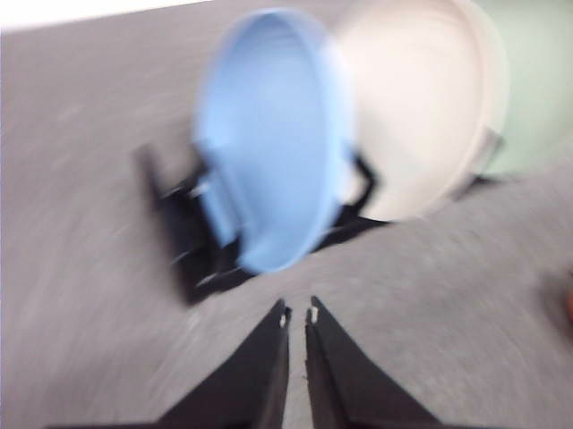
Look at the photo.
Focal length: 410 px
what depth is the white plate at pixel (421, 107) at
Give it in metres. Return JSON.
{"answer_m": 0.370}

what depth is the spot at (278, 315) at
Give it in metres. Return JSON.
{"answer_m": 0.113}

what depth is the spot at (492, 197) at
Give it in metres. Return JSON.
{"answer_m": 0.463}

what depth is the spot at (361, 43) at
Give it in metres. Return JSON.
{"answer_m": 0.406}

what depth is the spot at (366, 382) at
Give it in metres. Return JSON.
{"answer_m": 0.081}

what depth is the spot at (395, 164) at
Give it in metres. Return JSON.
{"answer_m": 0.392}

